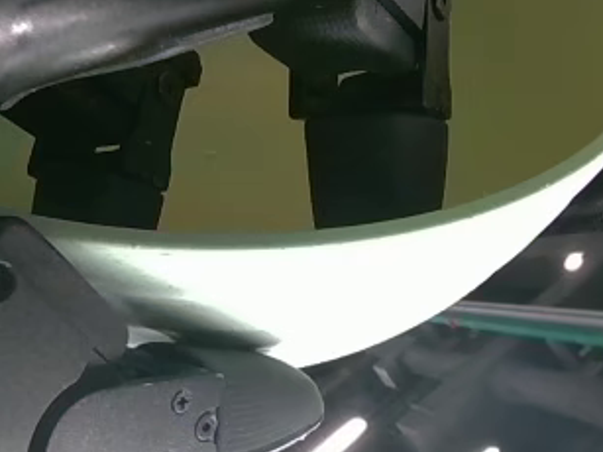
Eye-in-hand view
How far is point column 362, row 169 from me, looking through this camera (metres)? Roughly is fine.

Approximately 0.13 m.

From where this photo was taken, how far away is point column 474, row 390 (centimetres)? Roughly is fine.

The camera is 536 cm from point column 474, row 390.

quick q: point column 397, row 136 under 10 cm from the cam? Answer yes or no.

no

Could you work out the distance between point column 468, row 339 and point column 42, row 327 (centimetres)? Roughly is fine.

That's roughly 599 cm.

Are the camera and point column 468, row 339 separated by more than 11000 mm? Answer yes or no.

no

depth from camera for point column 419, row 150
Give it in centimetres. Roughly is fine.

Approximately 13 cm.

